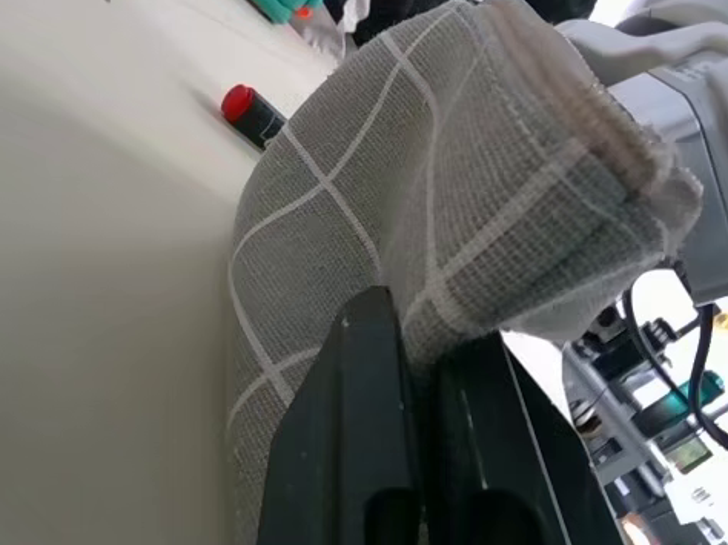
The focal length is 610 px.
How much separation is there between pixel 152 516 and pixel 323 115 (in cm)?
8.2

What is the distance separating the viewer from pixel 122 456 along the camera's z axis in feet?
0.32

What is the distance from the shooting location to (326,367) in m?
0.07

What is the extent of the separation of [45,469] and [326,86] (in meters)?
0.09

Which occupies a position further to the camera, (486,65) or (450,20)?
(450,20)

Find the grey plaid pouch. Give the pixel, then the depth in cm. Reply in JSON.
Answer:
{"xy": [449, 191], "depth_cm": 6.9}

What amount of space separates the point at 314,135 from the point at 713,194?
0.248 feet

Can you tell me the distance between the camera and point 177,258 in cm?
14.9

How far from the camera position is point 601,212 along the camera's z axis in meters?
0.06

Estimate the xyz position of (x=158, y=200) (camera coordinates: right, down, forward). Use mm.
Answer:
(-57, -20, 166)

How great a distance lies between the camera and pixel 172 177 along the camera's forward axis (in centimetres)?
18.4

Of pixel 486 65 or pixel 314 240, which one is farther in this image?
pixel 314 240

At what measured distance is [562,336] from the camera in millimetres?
83

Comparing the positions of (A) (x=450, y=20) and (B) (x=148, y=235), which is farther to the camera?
(B) (x=148, y=235)

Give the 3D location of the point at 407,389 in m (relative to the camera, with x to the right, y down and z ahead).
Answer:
(0.004, 0.012, 0.064)

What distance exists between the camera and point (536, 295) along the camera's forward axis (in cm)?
6.5

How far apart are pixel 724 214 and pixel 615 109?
0.178 feet

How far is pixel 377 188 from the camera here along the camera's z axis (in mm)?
115
